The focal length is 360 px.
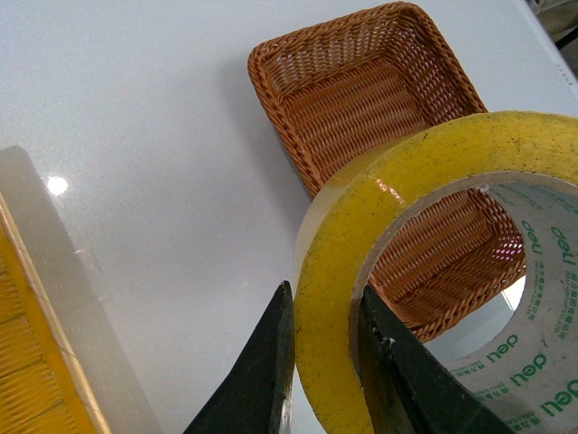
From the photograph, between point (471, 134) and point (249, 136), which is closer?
point (471, 134)

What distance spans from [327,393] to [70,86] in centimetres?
43.4

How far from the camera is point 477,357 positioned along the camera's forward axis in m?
0.140

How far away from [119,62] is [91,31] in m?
0.052

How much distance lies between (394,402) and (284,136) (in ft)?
1.032

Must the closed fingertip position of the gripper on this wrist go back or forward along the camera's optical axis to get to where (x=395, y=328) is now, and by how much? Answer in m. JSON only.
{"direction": "back", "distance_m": 0.022}

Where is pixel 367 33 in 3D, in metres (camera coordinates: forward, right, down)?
(0.438, 0.096, -0.231)

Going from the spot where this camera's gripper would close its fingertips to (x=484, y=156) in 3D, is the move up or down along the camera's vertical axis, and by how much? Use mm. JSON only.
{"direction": "up", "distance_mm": 37}

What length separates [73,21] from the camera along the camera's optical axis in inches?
16.27

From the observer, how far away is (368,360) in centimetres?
8.9

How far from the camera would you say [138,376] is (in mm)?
330

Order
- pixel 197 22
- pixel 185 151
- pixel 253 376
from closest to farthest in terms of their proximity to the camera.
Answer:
pixel 253 376 → pixel 185 151 → pixel 197 22

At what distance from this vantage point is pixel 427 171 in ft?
0.284

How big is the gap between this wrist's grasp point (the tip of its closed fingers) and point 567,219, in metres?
0.081

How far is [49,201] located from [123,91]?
14.4cm

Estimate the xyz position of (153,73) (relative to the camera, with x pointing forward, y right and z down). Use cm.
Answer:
(41.6, -15.6, -17.2)

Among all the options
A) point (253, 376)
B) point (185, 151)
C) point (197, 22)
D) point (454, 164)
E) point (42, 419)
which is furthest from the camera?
point (197, 22)

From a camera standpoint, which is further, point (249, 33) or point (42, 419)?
point (249, 33)

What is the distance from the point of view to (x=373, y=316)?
0.278 ft

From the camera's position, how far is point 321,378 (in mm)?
92

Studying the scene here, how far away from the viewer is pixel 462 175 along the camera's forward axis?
0.087 m

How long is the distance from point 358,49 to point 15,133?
39.6 centimetres

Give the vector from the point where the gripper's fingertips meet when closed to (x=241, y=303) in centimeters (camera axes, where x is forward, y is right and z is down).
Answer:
(26.6, -5.7, 6.2)

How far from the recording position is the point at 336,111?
440 mm

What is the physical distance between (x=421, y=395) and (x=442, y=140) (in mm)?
57

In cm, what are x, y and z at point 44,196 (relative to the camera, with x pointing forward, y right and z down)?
(35.4, -24.2, -2.5)

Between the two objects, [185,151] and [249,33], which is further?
[249,33]
